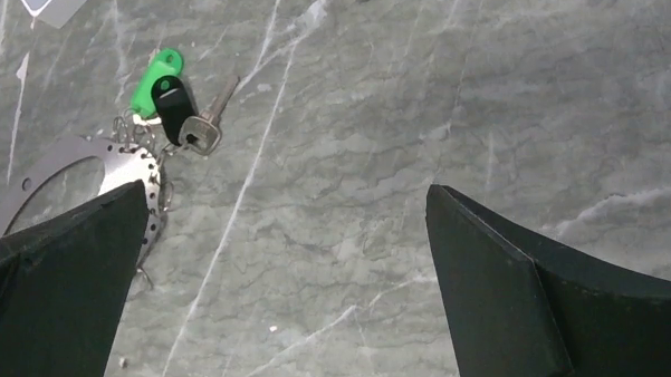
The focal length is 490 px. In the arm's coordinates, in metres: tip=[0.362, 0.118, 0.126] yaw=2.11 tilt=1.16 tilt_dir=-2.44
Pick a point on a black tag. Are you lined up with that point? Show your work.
Black tag: at (172, 108)
Spot straight below the gripper: (372, 224)
Offset right in the image ≈ -0.123 m
Offset up in the image ≈ 0.073 m
Image right, in the arm's axes = (cos(yaw), sin(yaw)) = (cos(2.11), sin(2.11)) = (-0.513, 0.858)
Image up, in the arm's axes = (-sin(yaw), cos(yaw)) = (-0.858, -0.513)
Move = offset right × image right + offset up × image up = -0.123 × (-0.513, 0.858) + 0.073 × (-0.858, -0.513) = (0.000, -0.143) m
New position = tip + move = (0.362, 0.118) + (0.000, -0.143) = (0.362, -0.025) m
Distance to move = √(0.000² + (-0.143)²) = 0.143 m
Lined up (within 0.02 m)? 0.143 ≥ 0.02, so no
